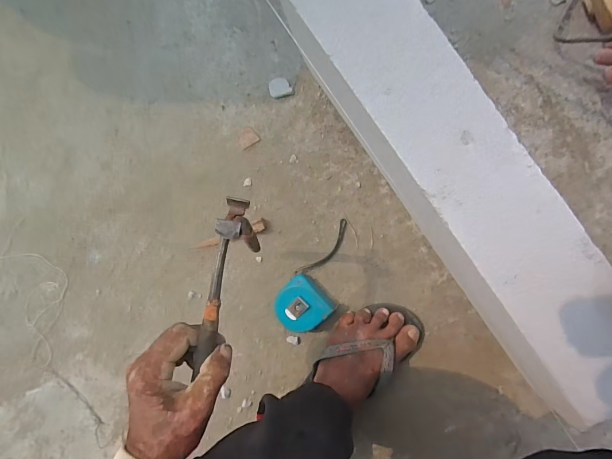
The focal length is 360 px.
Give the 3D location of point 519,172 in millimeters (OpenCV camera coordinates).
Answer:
(198, -52, 335)

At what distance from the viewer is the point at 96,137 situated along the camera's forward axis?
2.086 ft

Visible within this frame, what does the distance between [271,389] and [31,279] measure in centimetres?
48.3

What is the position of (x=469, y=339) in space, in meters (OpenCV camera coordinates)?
(0.245, 0.165, 0.539)

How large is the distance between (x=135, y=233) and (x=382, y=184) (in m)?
0.427

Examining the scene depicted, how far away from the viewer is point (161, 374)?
0.304 meters

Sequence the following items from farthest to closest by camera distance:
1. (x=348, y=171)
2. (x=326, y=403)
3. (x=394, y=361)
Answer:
(x=348, y=171)
(x=394, y=361)
(x=326, y=403)

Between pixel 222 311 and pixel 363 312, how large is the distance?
0.234m

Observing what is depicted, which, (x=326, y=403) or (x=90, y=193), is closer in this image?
(x=326, y=403)

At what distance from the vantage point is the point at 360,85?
0.356 meters

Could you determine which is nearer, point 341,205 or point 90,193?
point 341,205

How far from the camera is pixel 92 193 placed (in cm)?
63.7

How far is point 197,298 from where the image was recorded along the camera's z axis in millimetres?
601

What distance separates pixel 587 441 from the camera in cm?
51.3

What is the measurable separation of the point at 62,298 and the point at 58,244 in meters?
0.098

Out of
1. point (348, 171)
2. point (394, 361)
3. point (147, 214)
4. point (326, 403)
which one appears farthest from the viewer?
point (147, 214)

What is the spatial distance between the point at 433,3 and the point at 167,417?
615mm

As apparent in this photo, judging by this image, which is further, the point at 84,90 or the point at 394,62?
the point at 84,90

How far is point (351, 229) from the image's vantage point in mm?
563

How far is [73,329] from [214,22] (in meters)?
0.586

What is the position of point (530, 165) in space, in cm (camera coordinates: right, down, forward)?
(20.7, -5.9, 33.2)

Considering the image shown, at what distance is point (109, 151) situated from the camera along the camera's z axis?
2.072 ft

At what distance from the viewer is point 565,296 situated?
0.334 metres
